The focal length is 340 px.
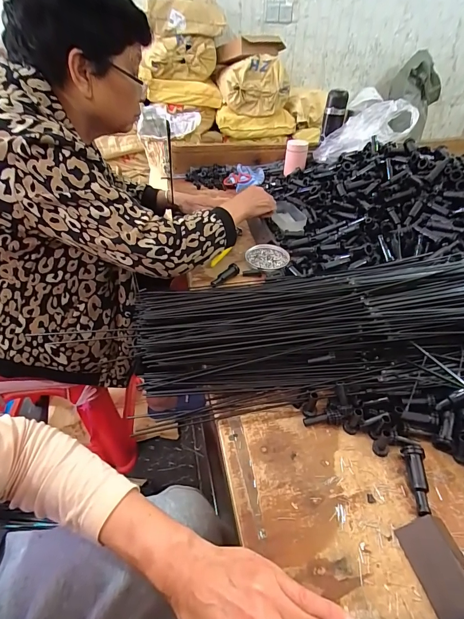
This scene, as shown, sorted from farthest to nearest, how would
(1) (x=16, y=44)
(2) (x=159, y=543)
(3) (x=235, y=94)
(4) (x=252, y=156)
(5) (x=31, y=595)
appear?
(3) (x=235, y=94)
(4) (x=252, y=156)
(1) (x=16, y=44)
(5) (x=31, y=595)
(2) (x=159, y=543)

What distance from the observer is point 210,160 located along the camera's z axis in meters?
1.07

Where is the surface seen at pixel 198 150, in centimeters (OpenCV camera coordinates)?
(-10.4, -48.6, 102.5)

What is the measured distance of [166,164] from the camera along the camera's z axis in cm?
180.1

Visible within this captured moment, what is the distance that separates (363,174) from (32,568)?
0.91 m

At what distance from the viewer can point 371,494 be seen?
14.24 inches

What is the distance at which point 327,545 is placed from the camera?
32.4 centimetres

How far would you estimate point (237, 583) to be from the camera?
10.97 inches

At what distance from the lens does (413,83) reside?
2.19 metres

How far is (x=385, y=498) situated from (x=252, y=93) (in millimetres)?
1965

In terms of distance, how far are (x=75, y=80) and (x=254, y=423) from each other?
0.61 m

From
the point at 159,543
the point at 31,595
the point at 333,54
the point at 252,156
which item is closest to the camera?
the point at 159,543

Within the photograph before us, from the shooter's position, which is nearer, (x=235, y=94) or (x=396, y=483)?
(x=396, y=483)

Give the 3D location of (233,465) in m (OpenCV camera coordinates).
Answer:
(0.002, 0.179, 0.384)

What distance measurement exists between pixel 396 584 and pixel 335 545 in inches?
2.23

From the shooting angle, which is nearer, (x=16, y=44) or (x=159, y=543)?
(x=159, y=543)

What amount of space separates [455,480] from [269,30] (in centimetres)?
250.8

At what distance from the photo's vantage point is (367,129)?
938 millimetres

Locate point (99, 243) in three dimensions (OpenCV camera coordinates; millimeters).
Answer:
(-217, -108, 548)

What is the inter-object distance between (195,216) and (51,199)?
23.3 centimetres

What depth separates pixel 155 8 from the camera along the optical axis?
5.482 ft

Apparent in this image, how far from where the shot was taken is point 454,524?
1.116ft

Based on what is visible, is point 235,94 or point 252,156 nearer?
point 252,156
